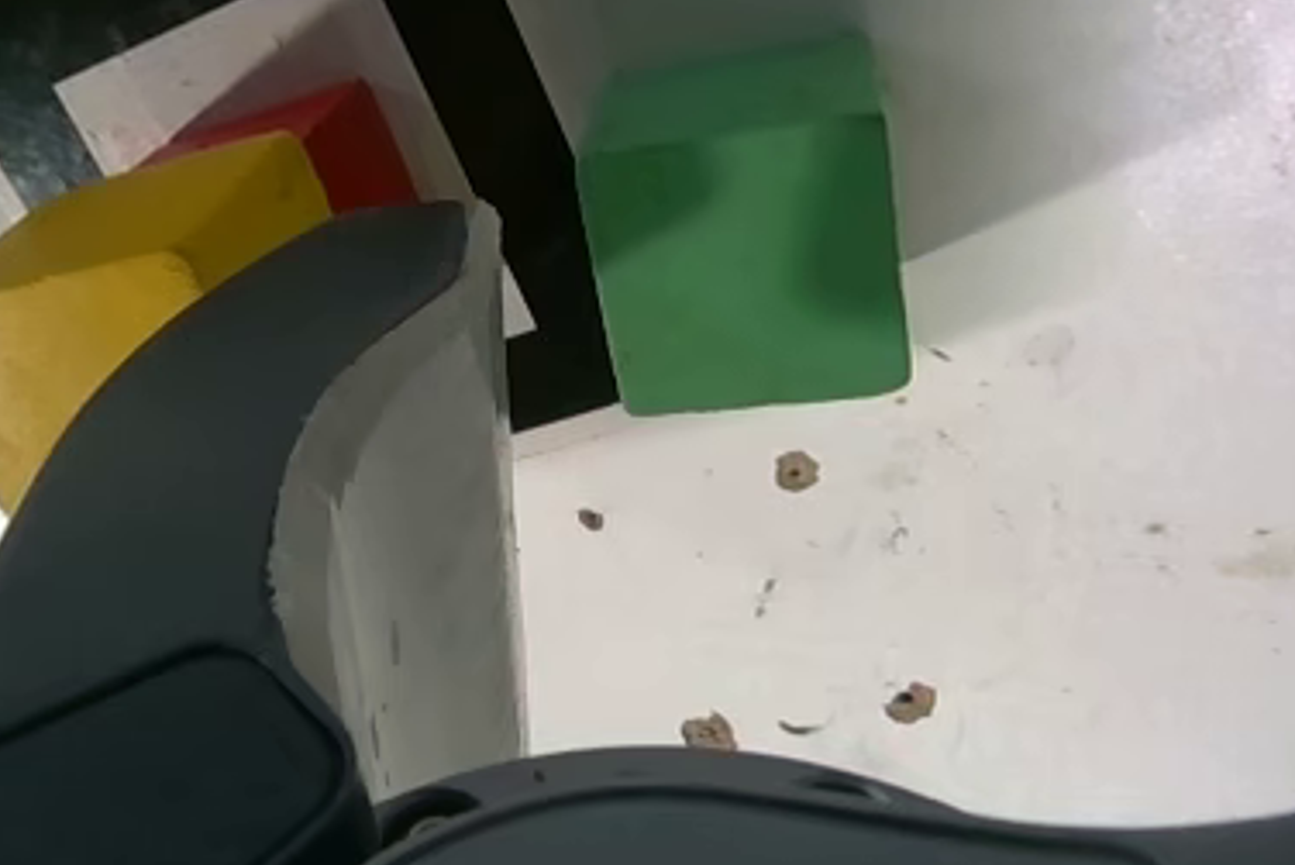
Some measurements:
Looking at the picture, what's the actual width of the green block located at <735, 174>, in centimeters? 3.9 cm
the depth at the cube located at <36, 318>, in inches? 6.1 in
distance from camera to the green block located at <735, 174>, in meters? 0.170 m
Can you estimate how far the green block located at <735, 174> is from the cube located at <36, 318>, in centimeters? 8.6 cm
